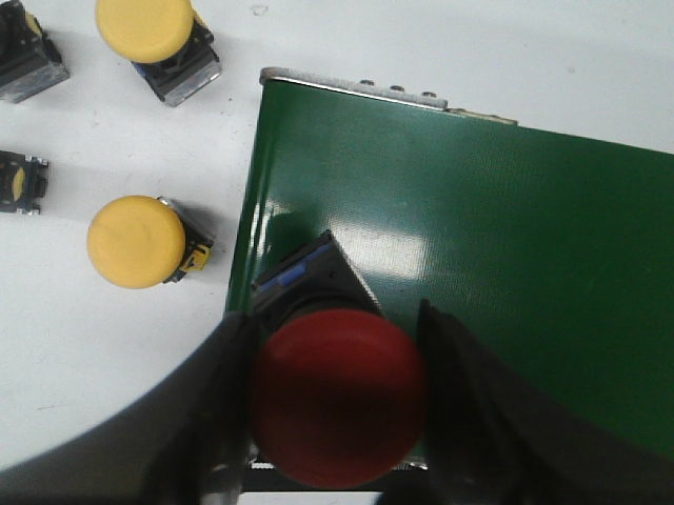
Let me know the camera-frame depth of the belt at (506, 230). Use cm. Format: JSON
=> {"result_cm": 22.7}
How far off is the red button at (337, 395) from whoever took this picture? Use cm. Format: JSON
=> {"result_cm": 10.4}
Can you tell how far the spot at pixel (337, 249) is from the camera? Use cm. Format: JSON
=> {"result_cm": 14.7}
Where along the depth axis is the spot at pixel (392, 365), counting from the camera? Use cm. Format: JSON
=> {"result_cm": 10.7}
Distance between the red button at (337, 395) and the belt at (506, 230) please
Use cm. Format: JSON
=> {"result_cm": 14.7}
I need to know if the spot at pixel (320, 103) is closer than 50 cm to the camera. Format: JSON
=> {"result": true}
